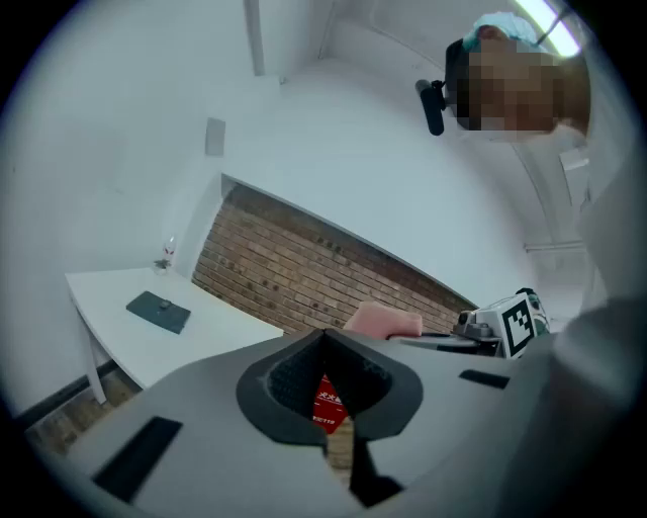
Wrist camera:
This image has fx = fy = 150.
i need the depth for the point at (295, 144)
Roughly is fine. approx. 83 cm
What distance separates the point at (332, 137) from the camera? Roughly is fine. approx. 86 cm
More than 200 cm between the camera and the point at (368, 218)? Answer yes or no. no
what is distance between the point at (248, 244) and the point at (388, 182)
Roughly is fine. approx. 101 cm
